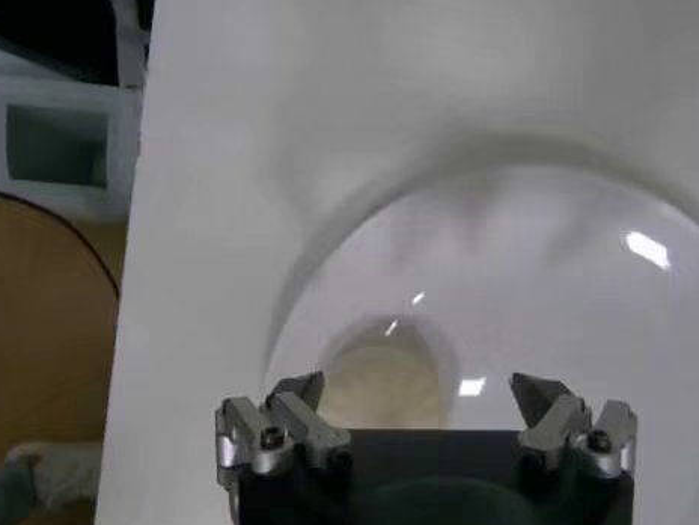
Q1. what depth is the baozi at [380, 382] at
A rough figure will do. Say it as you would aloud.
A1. Twenty-nine centimetres.

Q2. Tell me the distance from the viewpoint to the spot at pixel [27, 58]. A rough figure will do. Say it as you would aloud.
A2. Seventy-five centimetres.

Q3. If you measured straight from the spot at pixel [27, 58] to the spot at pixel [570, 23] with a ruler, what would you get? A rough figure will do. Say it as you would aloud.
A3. Seventy-six centimetres.

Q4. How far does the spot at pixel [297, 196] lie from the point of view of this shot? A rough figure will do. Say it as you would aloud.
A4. Thirty-two centimetres.

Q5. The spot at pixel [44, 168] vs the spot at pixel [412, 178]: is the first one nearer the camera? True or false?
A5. False.

